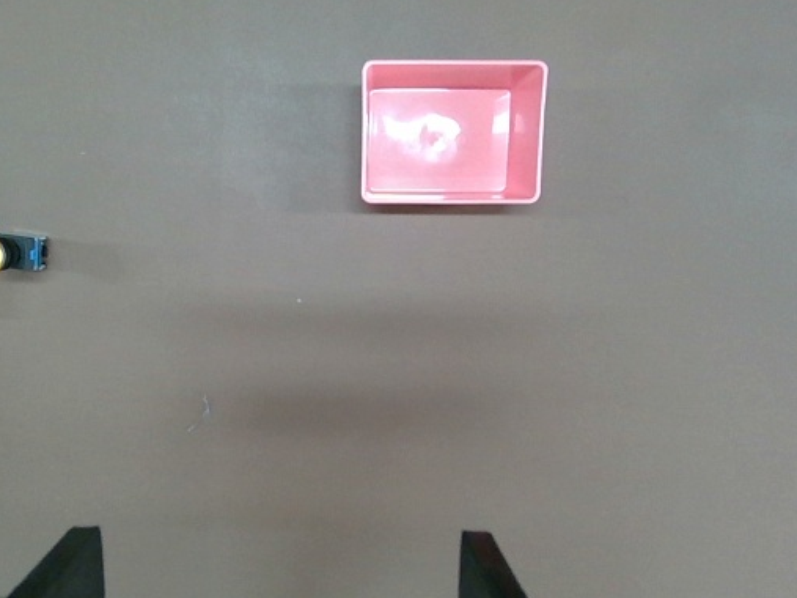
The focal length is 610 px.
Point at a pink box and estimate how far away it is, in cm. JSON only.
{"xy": [451, 126], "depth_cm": 54.5}
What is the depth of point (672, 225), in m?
0.563
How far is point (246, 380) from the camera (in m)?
0.595
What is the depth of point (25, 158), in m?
0.555
